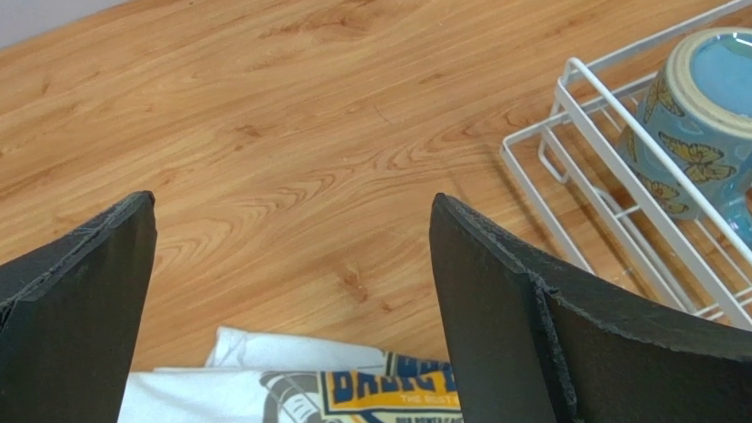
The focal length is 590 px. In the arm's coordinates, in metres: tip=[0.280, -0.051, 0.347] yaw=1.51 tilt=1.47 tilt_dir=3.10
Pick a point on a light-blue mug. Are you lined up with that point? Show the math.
Light-blue mug: pixel (733, 105)
Spot straight below the gripper: (373, 412)
Gap right in the image ≈ 0.223 m
Gap up in the image ≈ 0.136 m
Image right, in the arm's axes = (cos(yaw), sin(yaw)) = (cos(1.51), sin(1.51)) = (0.061, 0.998)
Image up, in the arm's axes = (-sin(yaw), cos(yaw)) = (-0.998, 0.061)
Move = gap right * image right + gap up * image up = 0.223 * (0.061, 0.998) + 0.136 * (-0.998, 0.061) = (-0.122, 0.231) m
New position = tip + move = (0.280, -0.051) + (-0.122, 0.231) = (0.158, 0.180) m
Length of the move = sqrt((-0.122)^2 + 0.231^2) = 0.261 m
Lined up (within 0.02 m)? 0.261 >= 0.02, so no
